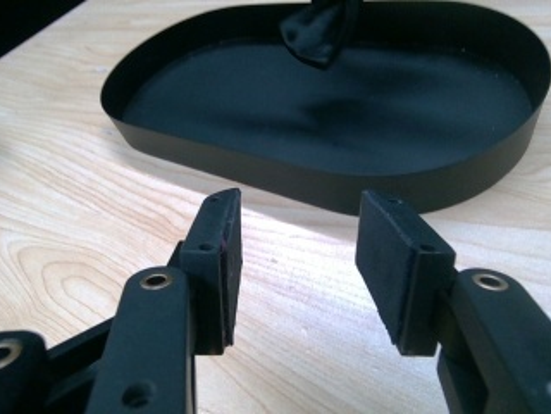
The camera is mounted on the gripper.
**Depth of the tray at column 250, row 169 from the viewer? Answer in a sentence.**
The camera is separated from the tray at column 250, row 169 by 20.0 cm.

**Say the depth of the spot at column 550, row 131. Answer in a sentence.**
The z-distance from the camera to the spot at column 550, row 131 is 18.9 cm.

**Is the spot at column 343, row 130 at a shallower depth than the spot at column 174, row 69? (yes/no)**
Yes

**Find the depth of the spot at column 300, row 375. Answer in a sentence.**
The spot at column 300, row 375 has a depth from the camera of 14.5 cm.

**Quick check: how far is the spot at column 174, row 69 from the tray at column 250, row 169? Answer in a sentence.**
A string stretched from the spot at column 174, row 69 to the tray at column 250, row 169 would measure 18.7 cm.

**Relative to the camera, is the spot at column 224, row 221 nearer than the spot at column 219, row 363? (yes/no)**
Yes

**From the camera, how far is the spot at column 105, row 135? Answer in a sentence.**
From the viewpoint of this photo, the spot at column 105, row 135 is 29.7 cm away.

